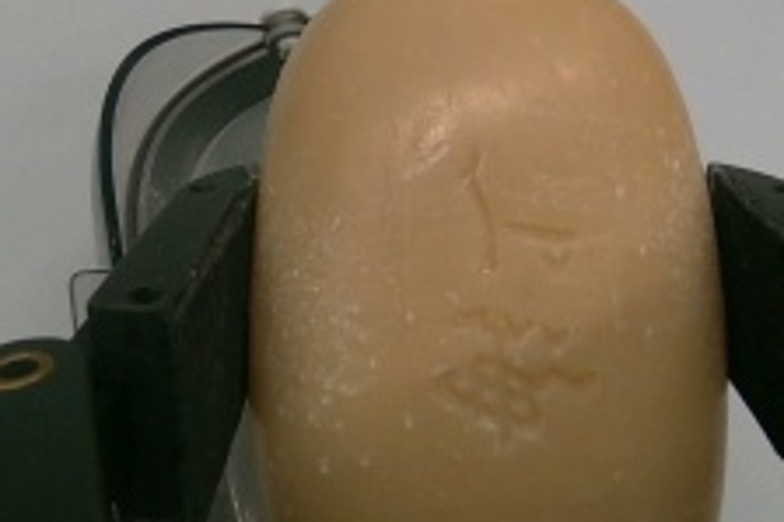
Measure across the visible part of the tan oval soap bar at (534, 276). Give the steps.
True size ≈ 5.2 cm
Edges: (257, 276), (715, 276)
Apparent size = 715 - 257 = 458 px
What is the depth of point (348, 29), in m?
0.09
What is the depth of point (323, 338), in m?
0.08
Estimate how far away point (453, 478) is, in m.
0.07
